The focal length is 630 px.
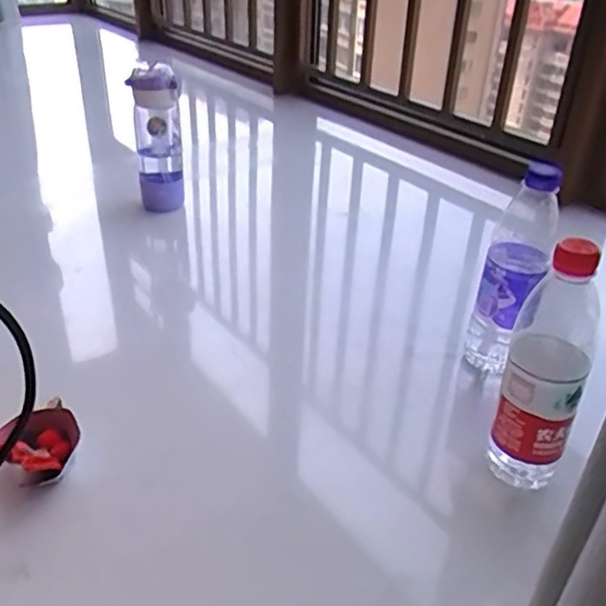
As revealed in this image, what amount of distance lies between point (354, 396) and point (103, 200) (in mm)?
1534

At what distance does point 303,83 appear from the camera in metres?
1.513

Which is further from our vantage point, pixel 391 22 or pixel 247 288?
pixel 247 288

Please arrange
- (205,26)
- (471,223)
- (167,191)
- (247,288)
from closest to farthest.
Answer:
1. (167,191)
2. (471,223)
3. (205,26)
4. (247,288)

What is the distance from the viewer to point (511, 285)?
24.32 inches

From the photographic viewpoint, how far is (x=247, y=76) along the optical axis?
1671mm

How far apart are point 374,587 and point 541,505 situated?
0.791 m

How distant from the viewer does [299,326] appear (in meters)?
1.934

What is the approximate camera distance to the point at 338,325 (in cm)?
180.6

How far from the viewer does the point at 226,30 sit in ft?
5.659

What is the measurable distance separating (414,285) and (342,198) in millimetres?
286

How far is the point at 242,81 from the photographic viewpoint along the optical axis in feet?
5.575

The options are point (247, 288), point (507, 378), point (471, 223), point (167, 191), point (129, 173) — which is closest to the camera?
point (507, 378)

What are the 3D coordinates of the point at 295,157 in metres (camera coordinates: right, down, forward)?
(-0.020, -0.378, 1.636)

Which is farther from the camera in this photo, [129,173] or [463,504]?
[129,173]

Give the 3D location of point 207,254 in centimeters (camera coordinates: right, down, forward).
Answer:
(-33.8, -17.1, 222.5)

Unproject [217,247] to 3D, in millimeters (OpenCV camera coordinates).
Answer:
(-291, -190, 2150)

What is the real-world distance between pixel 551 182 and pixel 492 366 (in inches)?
8.46

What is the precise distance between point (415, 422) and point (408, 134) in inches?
30.25

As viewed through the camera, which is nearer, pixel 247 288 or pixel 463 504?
pixel 463 504

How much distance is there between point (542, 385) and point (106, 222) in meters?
2.546

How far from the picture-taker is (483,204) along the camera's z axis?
3.874ft

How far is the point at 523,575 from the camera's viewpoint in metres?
1.560
